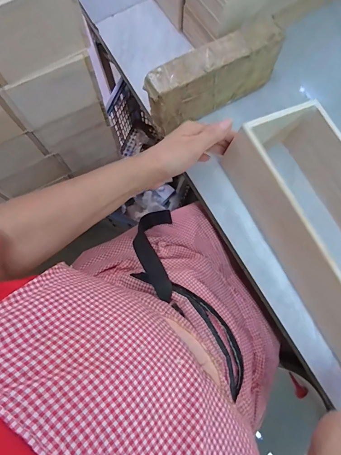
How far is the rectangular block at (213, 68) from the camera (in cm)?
45.8
